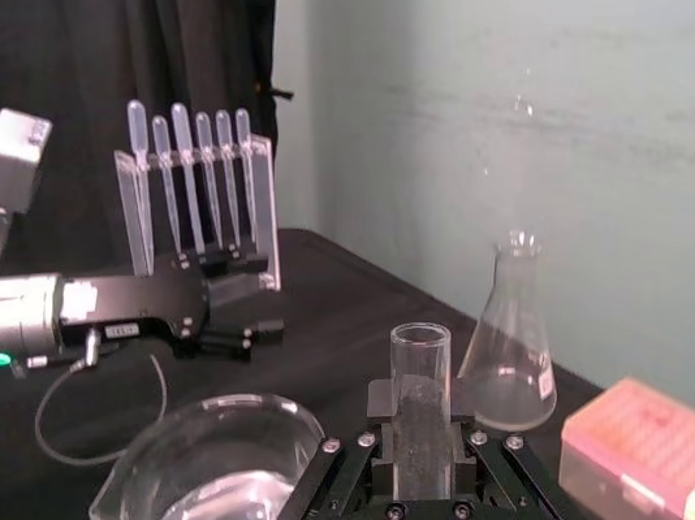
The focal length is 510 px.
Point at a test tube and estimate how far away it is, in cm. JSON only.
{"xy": [418, 438], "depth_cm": 14.6}
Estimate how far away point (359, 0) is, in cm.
106.5
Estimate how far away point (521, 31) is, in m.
0.765
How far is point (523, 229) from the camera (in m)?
0.841
